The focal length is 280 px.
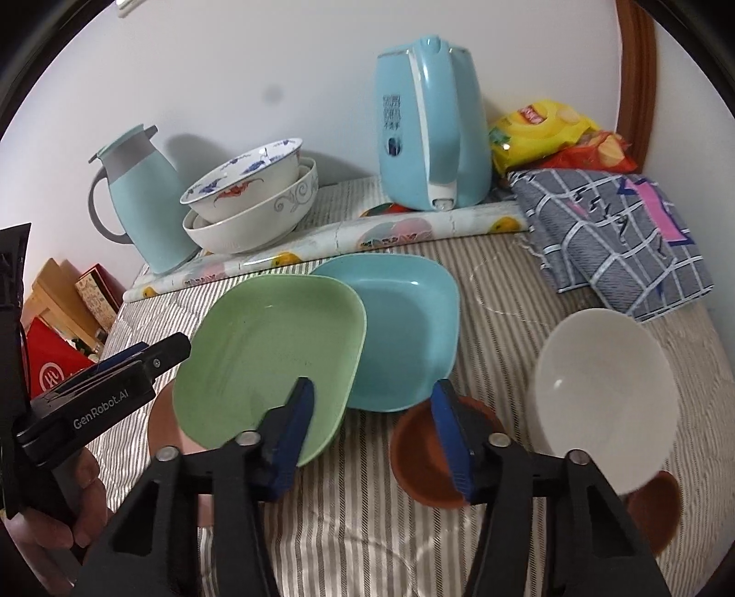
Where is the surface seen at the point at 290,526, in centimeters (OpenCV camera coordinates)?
(-6.0, 15.4, 15.5)

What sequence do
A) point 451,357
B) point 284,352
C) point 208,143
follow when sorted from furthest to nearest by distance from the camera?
point 208,143, point 284,352, point 451,357

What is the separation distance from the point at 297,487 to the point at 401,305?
17.4 centimetres

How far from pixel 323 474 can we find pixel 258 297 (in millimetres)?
149

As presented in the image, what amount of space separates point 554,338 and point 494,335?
76 mm

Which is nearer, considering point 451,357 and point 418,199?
point 451,357

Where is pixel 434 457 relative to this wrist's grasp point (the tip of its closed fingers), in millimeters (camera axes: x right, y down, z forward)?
(40, 60, 39)

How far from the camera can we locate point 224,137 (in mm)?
346

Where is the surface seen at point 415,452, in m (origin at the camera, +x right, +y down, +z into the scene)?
(0.026, 0.089, 0.163)

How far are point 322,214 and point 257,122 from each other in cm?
19.6

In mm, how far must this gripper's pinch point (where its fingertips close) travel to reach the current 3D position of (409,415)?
52

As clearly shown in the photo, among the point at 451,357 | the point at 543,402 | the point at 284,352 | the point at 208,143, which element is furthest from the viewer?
the point at 208,143

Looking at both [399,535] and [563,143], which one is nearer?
[399,535]

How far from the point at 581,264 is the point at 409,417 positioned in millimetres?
192

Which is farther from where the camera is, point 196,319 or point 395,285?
point 196,319

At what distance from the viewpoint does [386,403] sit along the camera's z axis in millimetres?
183

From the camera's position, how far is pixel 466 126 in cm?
24.0

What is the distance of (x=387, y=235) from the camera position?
0.940ft

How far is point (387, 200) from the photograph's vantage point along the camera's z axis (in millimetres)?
364

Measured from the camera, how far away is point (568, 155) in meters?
0.267

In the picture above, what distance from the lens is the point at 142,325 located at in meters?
0.317

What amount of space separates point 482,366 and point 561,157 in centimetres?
31.4

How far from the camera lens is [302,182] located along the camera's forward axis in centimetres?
28.7

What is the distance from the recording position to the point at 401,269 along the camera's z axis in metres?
0.255

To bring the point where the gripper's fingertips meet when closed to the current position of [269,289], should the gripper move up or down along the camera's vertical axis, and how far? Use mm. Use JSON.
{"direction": "up", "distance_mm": 56}

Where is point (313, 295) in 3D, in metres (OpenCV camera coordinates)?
(-0.044, -0.013, 0.208)

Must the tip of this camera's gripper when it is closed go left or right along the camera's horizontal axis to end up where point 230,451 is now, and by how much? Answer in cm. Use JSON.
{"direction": "left", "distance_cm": 4.2}
